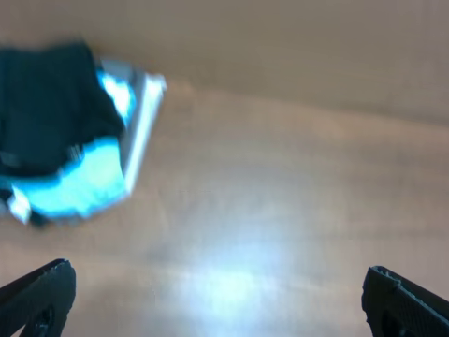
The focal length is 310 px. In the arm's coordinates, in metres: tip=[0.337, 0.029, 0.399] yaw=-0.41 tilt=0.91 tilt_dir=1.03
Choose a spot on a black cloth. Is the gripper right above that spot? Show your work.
Black cloth: at (34, 110)
Where the gripper would land: (174, 305)
Gap right in the picture ≈ -0.204 m
Gap up in the picture ≈ 0.230 m
Picture right, in the arm's axes = (cos(yaw), sin(yaw)) = (cos(-0.41), sin(-0.41)) = (0.917, -0.399)
Picture up, in the arm's axes = (-sin(yaw), cos(yaw)) = (0.399, 0.917)
Move = gap right * picture right + gap up * picture up = -0.204 * (0.917, -0.399) + 0.230 * (0.399, 0.917) = (-0.095, 0.292) m
Goal = tip + move = (0.337, 0.029) + (-0.095, 0.292) = (0.242, 0.321) m
Distance to move = sqrt((-0.095)^2 + 0.292^2) = 0.307 m
Lined up (within 0.02 m)? 0.307 >= 0.02, so no
